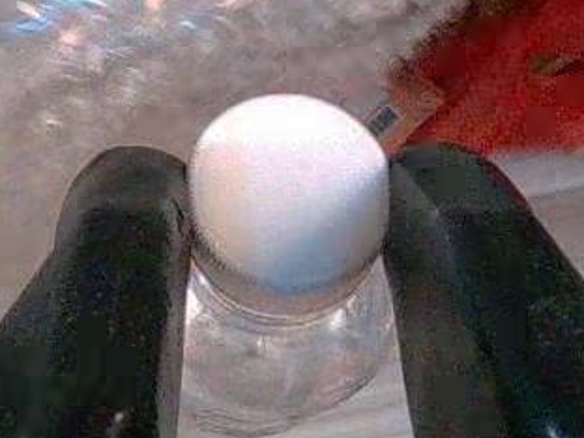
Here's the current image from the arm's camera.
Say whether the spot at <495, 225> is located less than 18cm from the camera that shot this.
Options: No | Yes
Yes
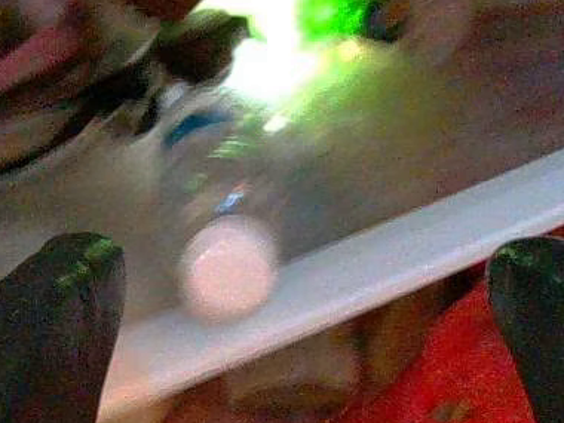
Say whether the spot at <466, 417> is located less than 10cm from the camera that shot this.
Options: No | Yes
No
